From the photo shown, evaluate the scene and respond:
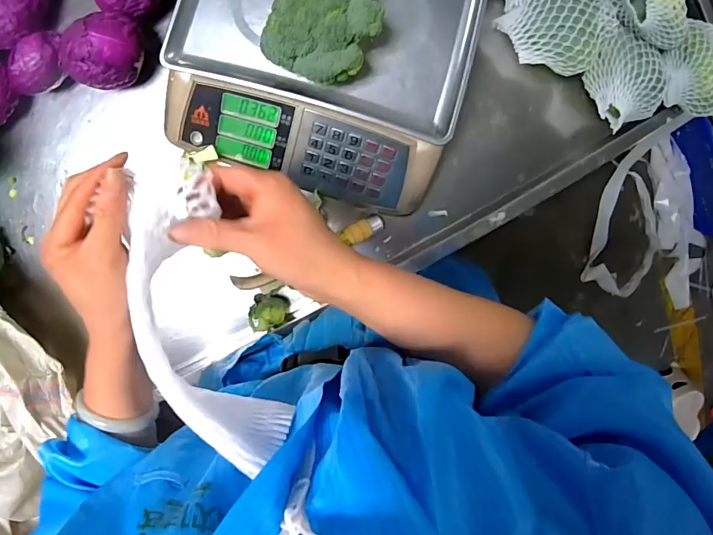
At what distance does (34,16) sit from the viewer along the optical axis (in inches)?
18.88

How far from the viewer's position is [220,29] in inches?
18.19

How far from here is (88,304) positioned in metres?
0.28

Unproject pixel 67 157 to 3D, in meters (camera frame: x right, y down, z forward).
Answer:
(-0.417, -0.168, 0.577)

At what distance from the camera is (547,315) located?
1.147 ft

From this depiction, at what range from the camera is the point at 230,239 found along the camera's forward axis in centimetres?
29.7

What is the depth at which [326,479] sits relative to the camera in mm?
200

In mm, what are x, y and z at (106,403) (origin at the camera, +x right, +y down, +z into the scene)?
(-191, 108, 315)

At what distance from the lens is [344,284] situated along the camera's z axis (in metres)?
0.32

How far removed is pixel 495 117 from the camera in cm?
59.4

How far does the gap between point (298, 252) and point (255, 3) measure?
33.4 cm

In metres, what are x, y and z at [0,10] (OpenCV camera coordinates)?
(-0.473, -0.378, 0.438)

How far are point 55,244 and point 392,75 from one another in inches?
15.17

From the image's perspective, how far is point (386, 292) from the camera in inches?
12.93

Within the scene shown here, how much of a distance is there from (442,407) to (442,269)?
1.515 feet

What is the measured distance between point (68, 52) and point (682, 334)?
208.8 centimetres
